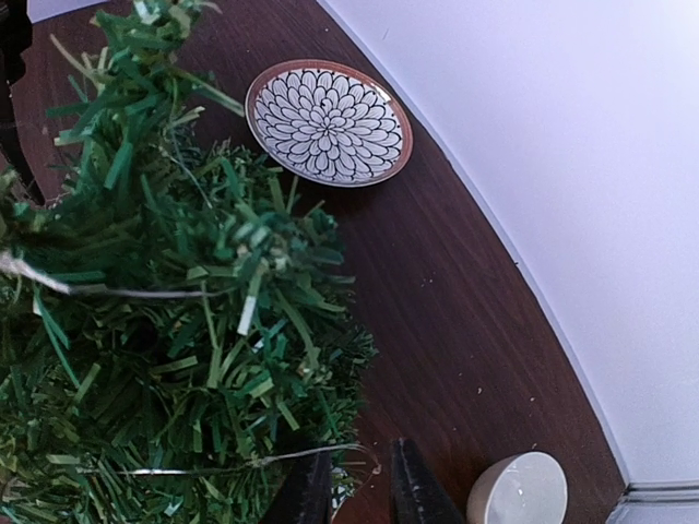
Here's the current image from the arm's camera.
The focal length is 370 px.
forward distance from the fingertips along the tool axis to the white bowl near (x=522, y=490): 13.0 centimeters.
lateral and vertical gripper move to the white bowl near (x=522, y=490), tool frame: Right: 17.9 centimeters; down: 27.0 centimeters.
